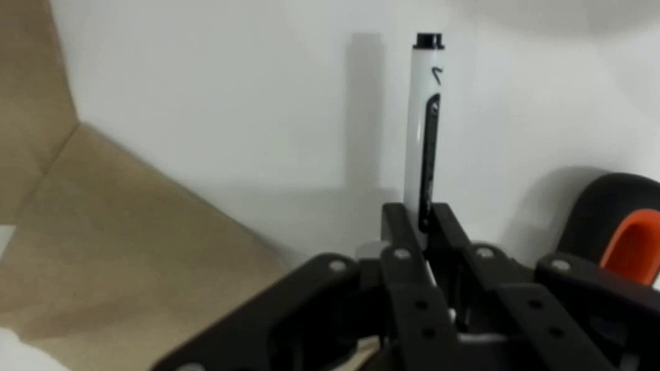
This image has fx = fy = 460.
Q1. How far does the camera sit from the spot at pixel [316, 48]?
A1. ~16.9 centimeters

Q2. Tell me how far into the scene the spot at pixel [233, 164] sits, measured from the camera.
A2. ~18.3 centimeters

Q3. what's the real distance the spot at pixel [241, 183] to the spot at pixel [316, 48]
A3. ~6.1 centimeters

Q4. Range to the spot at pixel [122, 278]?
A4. ~19.6 centimeters

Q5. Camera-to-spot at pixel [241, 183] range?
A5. ~18.6 centimeters

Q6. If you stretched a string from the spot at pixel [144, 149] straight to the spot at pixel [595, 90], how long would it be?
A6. ~17.6 centimeters

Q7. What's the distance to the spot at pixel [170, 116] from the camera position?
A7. ~17.7 centimeters

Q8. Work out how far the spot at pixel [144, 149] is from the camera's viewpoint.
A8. ~18.1 centimeters

